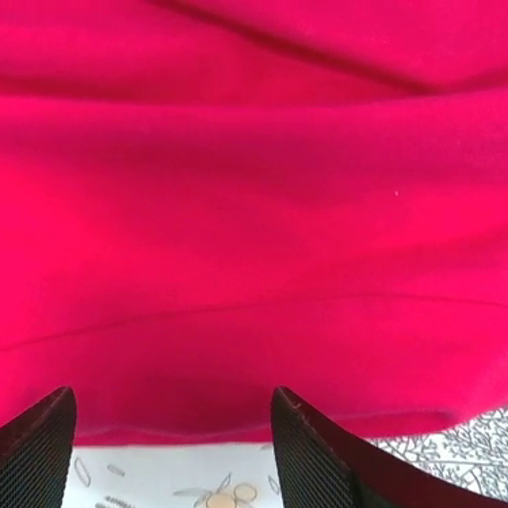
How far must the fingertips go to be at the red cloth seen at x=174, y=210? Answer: 0.060 m
